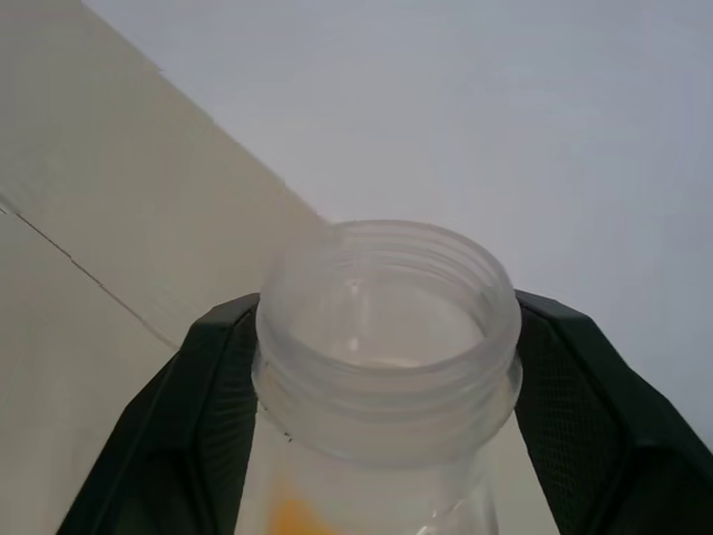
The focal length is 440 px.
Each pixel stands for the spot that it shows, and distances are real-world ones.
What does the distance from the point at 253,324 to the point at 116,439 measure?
3.2cm

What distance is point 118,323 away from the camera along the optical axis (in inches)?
11.45

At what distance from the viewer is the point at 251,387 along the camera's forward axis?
81 millimetres

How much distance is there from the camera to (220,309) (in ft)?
0.278

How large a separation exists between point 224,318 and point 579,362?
58mm

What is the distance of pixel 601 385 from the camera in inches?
2.44

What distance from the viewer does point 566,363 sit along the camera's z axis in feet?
0.225

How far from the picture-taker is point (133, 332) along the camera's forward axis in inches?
11.46

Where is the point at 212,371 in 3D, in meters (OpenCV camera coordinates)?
(-0.020, 0.016, 0.065)

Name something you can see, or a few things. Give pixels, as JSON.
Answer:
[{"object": "clear flask", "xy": [389, 336]}]

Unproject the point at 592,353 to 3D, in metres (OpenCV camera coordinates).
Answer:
(0.037, 0.013, 0.066)

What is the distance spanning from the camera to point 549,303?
3.20 inches

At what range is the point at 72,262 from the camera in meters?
0.309
